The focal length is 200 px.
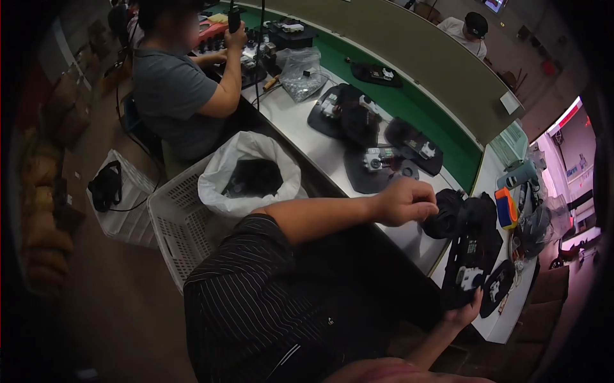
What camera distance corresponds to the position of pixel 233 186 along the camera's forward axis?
64.8cm

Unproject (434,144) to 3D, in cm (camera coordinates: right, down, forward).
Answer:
(41.5, -12.7, 54.9)

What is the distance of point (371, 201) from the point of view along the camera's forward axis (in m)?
0.299

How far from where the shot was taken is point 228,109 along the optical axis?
0.563 m

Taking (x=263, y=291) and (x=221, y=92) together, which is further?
(x=221, y=92)

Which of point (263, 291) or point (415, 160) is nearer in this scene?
point (263, 291)

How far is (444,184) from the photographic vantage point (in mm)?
526

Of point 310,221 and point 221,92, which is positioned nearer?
point 310,221

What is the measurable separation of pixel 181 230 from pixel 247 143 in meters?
0.552

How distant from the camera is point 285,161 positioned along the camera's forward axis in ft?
1.972

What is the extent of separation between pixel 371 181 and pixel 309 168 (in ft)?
0.798

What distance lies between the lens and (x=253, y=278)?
0.620 feet

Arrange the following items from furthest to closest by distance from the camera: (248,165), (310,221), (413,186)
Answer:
(248,165)
(310,221)
(413,186)

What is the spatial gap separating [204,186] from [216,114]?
23.2cm

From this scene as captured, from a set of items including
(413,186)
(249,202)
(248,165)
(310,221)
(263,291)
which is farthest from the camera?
(248,165)

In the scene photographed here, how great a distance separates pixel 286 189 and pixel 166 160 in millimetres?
639

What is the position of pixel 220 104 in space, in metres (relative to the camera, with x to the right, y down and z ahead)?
(-0.276, -0.243, 0.537)

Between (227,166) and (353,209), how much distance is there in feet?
1.396

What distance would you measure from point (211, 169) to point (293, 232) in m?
0.393

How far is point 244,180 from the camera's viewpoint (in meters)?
0.651

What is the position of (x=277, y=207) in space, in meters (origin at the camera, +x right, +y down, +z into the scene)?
(-0.057, 0.046, 0.357)

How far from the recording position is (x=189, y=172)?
64.3cm

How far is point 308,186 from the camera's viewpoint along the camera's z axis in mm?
663
